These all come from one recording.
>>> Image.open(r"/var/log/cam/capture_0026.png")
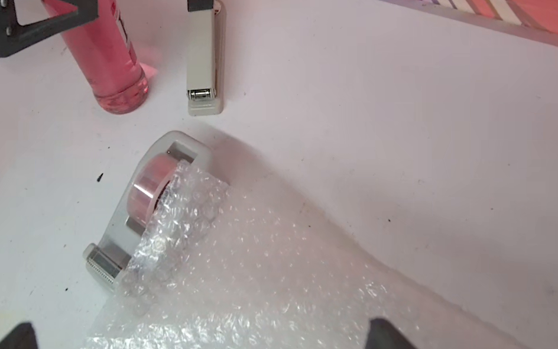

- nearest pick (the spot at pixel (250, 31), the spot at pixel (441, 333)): The spot at pixel (441, 333)
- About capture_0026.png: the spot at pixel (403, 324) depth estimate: 28.7cm
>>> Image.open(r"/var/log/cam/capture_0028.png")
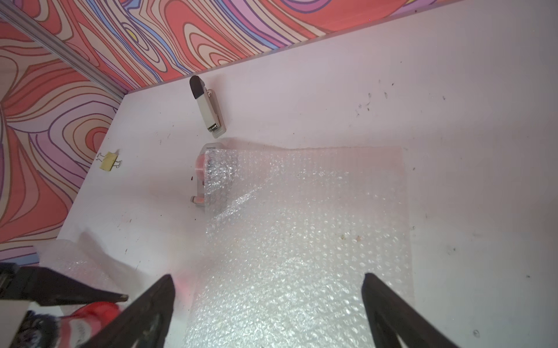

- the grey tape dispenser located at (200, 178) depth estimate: 35.2cm
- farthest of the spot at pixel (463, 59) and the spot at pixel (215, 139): The spot at pixel (215, 139)
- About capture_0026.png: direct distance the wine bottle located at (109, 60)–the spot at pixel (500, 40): 36.4cm
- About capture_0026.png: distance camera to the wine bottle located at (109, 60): 31.3cm
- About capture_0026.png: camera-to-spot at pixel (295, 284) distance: 29.6cm
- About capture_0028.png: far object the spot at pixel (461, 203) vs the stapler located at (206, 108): The stapler located at (206, 108)
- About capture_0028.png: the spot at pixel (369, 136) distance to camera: 31.0cm
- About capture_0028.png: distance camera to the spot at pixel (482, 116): 26.1cm
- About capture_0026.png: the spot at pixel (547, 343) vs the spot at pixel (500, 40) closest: The spot at pixel (547, 343)
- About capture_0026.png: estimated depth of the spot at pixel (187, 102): 37.2cm
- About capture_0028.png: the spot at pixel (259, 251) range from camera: 30.9cm
